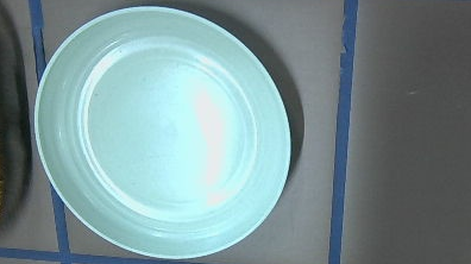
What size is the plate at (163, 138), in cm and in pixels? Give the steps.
Actual span ≈ 19.7 cm
Opposite edges: (36, 132), (289, 132)
Span in the image = 289 − 36 = 253 px
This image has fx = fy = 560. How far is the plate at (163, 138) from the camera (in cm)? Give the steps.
Depth = focal length × actual span / span in the image = 560 × 19.7 / 253 = 43.6 cm
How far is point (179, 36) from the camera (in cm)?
40.6
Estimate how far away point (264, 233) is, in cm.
47.0
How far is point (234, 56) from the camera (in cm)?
40.3
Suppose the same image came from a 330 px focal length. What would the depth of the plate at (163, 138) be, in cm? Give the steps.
Depth = focal length × actual span / span in the image = 330 × 19.7 / 253 = 25.7 cm
